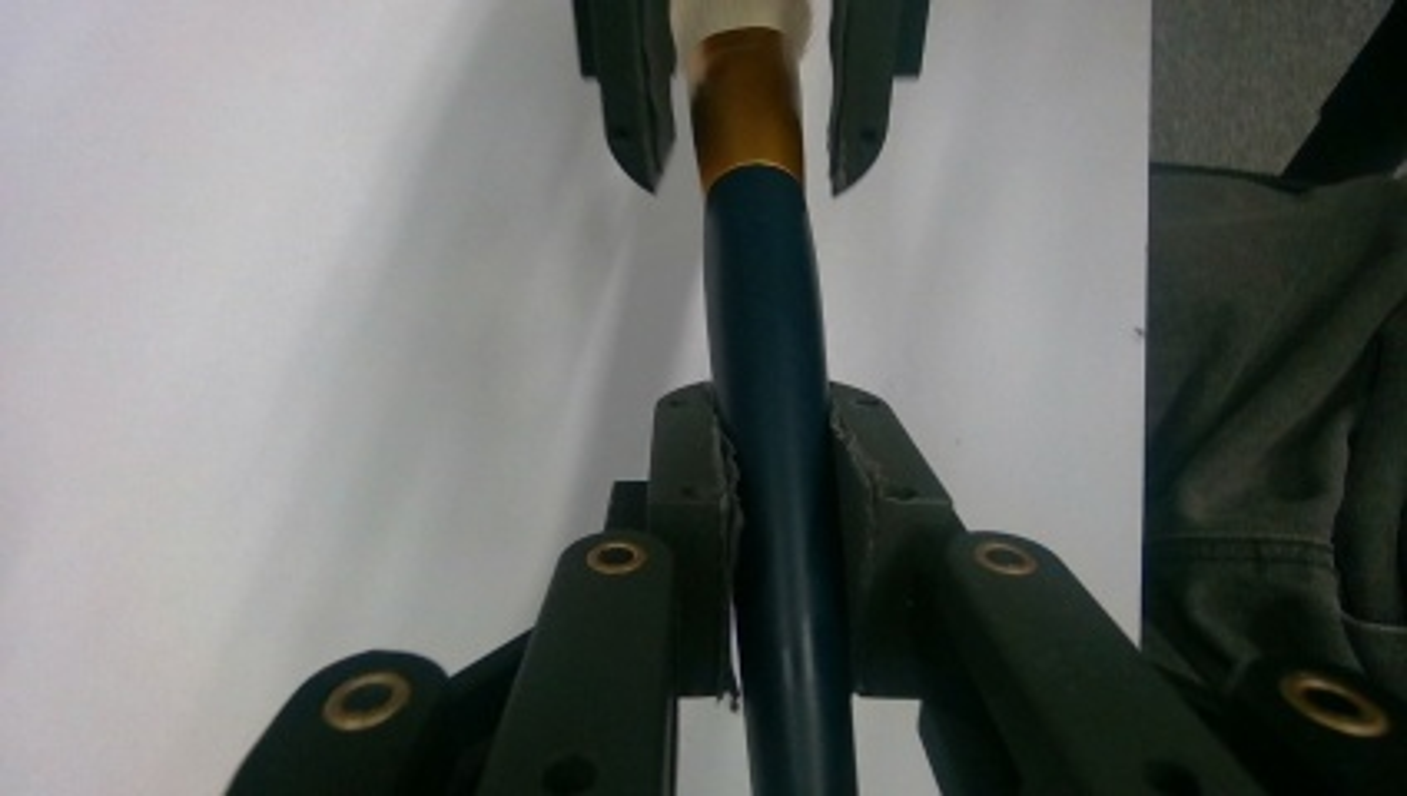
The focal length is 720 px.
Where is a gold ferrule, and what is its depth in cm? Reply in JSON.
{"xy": [741, 64], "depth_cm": 12.1}
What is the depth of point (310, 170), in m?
0.22
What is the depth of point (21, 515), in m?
0.19
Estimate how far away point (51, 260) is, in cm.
21.6
